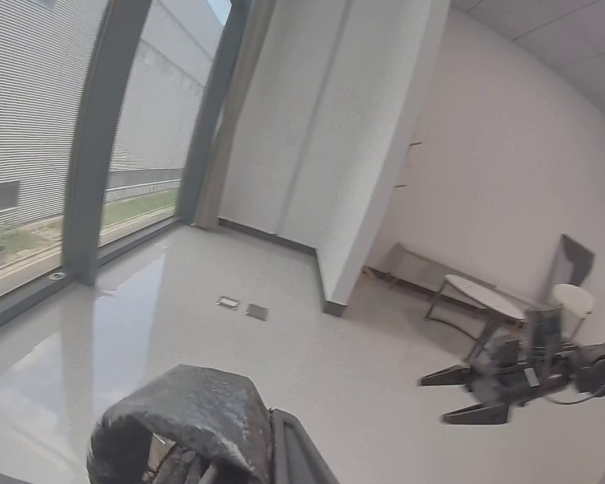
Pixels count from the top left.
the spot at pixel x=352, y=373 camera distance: 1.36 m
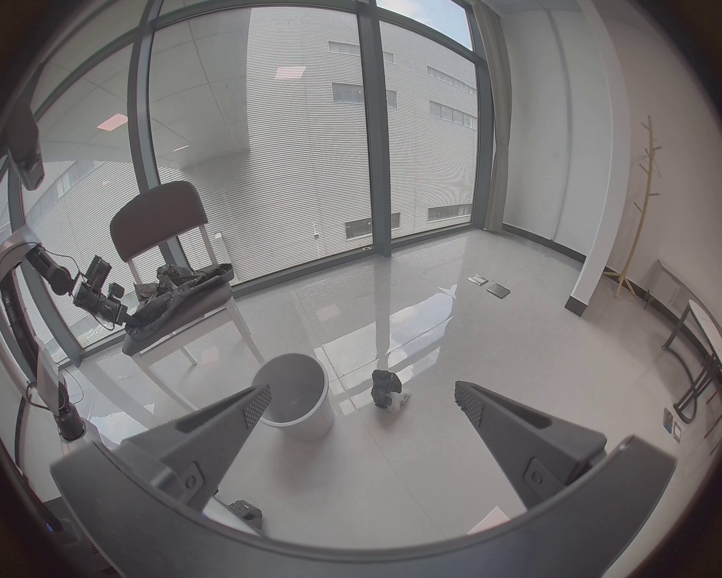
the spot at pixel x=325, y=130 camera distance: 1.08 m
